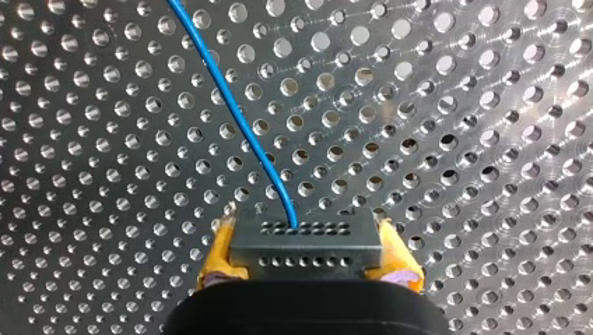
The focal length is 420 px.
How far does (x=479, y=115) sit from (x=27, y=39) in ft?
0.829

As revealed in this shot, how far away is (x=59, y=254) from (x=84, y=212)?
0.145 ft

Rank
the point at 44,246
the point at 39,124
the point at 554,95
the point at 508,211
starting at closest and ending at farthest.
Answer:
the point at 554,95, the point at 508,211, the point at 39,124, the point at 44,246

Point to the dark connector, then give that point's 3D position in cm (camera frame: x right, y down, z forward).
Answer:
(305, 244), at (0.2, 1.8, 11.3)

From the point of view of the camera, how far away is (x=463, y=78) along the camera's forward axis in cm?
21.2

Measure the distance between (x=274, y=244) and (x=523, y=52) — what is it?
0.165 metres

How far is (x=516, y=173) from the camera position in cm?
22.5

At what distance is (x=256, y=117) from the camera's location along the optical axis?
236 mm

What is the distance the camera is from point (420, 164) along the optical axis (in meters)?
0.231

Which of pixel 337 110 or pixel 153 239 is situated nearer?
pixel 337 110

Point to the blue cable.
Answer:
[231, 105]

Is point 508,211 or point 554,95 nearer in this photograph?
point 554,95

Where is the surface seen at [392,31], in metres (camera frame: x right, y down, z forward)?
(0.046, -0.073, 0.207)

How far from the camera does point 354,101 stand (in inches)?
8.82

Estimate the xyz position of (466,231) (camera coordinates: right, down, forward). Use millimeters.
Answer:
(96, 30, 242)

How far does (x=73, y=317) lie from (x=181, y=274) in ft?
0.340

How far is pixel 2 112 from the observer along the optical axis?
26.1cm

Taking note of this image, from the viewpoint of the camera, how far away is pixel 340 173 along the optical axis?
0.241 m

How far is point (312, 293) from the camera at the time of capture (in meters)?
0.079
